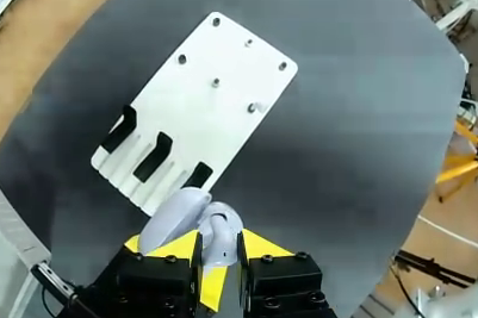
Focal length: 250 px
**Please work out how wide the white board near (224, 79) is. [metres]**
0.158 m

